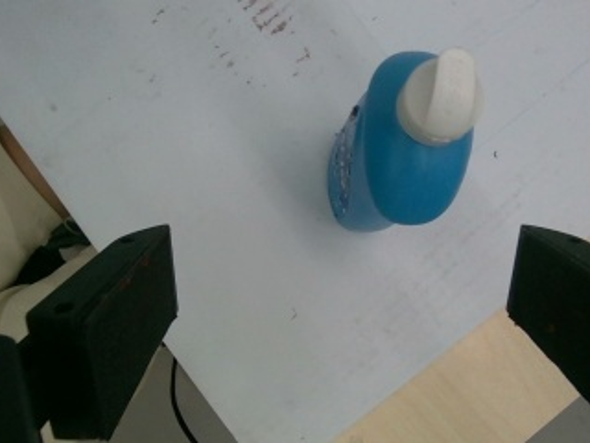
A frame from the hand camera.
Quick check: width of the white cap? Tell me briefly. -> Maybe 32 mm.
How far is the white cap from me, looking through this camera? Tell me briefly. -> Close to 153 mm.
